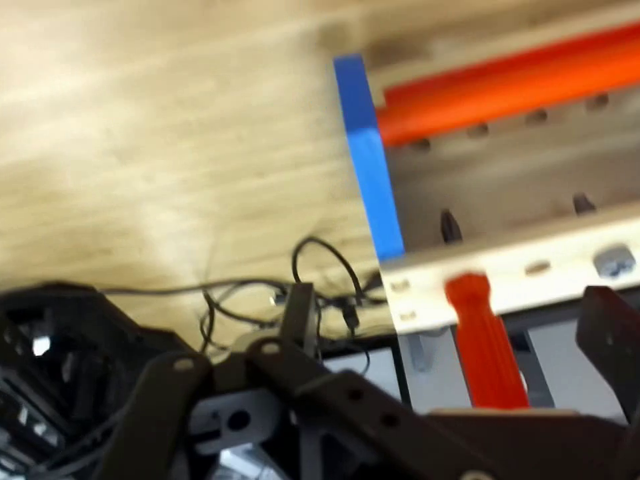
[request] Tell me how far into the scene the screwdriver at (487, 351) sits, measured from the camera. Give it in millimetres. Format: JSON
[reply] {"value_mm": 231}
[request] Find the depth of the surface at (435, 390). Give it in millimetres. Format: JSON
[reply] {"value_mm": 704}
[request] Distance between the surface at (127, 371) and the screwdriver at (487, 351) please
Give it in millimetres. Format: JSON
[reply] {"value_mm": 402}
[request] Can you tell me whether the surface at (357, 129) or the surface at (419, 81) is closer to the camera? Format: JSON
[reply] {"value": "surface at (357, 129)"}
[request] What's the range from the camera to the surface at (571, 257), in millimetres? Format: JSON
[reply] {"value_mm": 253}
